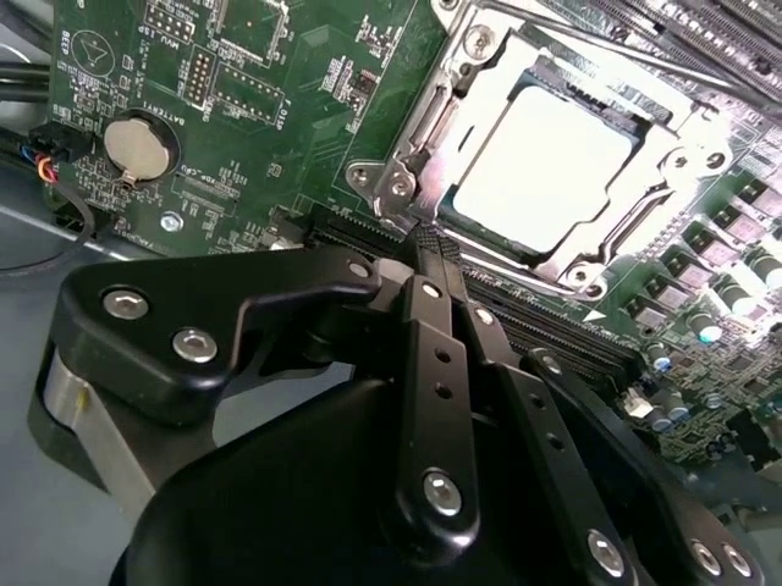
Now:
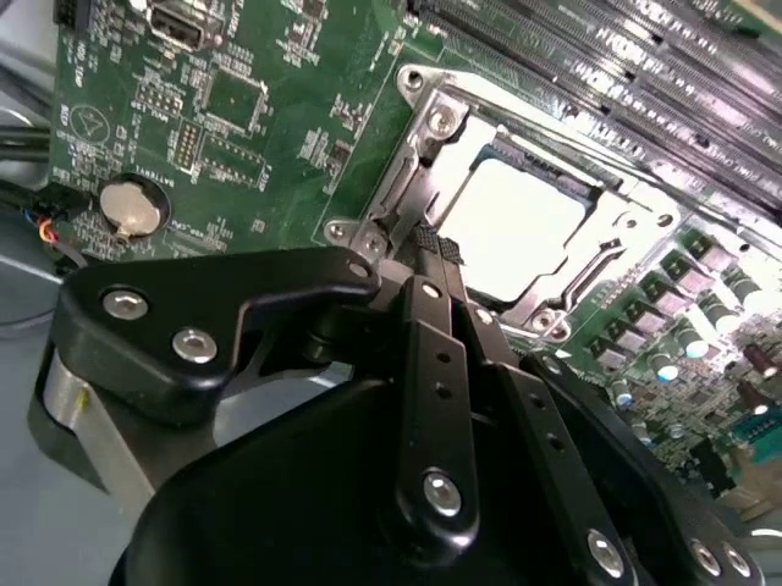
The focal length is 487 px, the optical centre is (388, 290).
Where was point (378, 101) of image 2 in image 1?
[408, 24]
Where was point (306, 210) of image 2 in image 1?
[326, 152]
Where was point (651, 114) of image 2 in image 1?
[709, 35]
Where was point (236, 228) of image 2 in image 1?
[250, 173]
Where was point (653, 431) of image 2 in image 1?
[688, 401]
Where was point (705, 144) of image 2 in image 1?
[766, 71]
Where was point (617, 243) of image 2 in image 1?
[663, 186]
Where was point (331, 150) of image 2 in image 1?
[356, 81]
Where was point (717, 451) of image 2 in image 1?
[757, 422]
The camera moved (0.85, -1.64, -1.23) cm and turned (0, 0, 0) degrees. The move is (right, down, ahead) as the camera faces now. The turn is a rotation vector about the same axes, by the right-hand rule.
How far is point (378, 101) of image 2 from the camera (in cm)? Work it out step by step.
Match in image 1: (408, 24)
Lens distortion: small
With the camera's turn undone = (408, 24) rotated by (0, 0, 0) degrees = (408, 24)
Parallax in y = 24 − 101 = -77 px
Pixels from centre = 24 − 290 = -266 px
Depth = (focal length × move down − pixels from centre × move ahead) / parallax = (487 × (-1.64) − (-266) × (-1.23)) / (-77) = (-798.68 − 327.18) / (-77) = -1125.86 / (-77) = 14.6 cm
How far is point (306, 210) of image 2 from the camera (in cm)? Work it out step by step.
Match in image 1: (326, 152)
Lens distortion: small
With the camera's turn undone = (326, 152) rotated by (0, 0, 0) degrees = (326, 152)
Parallax in y = 152 − 210 = -58 px
Pixels from centre = 152 − 290 = -138 px
Depth = (focal length × move down − pixels from centre × move ahead) / parallax = (487 × (-1.64) − (-138) × (-1.23)) / (-58) = (-798.68 − 169.74) / (-58) = -968.42 / (-58) = 16.7 cm
